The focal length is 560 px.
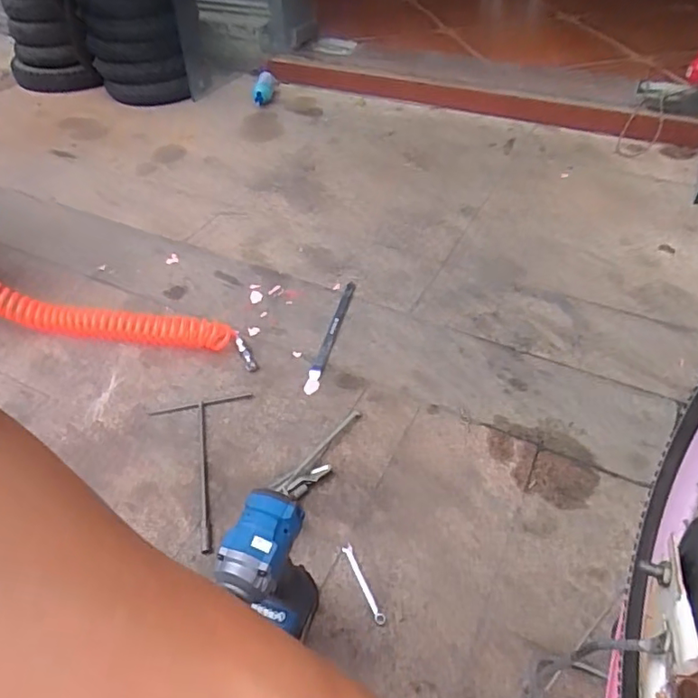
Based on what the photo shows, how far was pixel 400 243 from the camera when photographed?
51.13 inches

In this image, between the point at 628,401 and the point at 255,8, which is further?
the point at 255,8

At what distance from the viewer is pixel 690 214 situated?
1365 millimetres

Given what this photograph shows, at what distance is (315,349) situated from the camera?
3.417 feet

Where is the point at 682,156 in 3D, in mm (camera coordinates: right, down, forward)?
(966, -560, 1656)

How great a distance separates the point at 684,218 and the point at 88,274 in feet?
4.518

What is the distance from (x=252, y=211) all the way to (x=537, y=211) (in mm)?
737

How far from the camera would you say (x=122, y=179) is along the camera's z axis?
144.3 centimetres

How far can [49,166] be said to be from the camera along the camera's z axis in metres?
1.474

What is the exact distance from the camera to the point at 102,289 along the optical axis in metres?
1.157

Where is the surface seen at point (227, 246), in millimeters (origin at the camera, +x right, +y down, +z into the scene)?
(-278, -233, 1268)

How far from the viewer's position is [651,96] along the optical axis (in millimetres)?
1693

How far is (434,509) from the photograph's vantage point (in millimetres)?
823

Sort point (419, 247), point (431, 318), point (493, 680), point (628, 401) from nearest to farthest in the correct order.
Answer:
point (493, 680) → point (628, 401) → point (431, 318) → point (419, 247)

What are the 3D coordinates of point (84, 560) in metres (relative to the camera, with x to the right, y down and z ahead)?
(-0.082, 0.066, 0.174)

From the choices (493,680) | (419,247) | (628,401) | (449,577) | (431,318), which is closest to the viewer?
(493,680)

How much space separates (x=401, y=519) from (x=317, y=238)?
0.712 m

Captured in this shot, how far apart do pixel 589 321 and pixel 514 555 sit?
0.563 m

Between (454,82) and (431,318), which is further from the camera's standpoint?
(454,82)

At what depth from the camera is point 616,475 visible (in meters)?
0.878

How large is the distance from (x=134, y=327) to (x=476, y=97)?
1433 millimetres

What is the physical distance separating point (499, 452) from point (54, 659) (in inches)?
32.13

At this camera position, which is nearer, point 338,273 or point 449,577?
point 449,577
